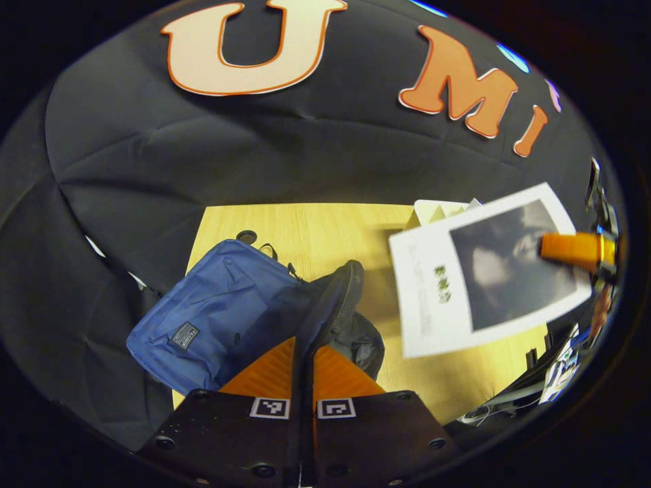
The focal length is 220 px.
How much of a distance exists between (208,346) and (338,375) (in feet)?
0.85

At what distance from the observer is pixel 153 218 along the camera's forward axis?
47.5 centimetres

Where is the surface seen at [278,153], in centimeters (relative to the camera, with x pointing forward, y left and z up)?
(45.5, 10.3, 24.0)

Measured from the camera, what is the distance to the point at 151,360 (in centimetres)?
19.0

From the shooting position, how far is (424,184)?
0.62 m

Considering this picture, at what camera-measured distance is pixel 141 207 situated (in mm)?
422

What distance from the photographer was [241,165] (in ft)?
1.53

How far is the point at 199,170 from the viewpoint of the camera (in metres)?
0.44

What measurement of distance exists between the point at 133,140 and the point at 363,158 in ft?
1.79

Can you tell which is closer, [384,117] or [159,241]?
[384,117]

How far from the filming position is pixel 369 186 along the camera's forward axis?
60.9cm

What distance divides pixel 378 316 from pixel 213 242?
45.9cm

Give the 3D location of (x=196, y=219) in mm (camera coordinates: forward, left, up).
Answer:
(579, 392, 87)

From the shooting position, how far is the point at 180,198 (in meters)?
0.49

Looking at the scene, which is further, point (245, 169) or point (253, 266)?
point (245, 169)

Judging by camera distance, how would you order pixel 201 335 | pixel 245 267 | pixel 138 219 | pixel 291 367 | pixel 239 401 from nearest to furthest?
pixel 239 401
pixel 291 367
pixel 201 335
pixel 245 267
pixel 138 219

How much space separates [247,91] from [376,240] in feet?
1.72
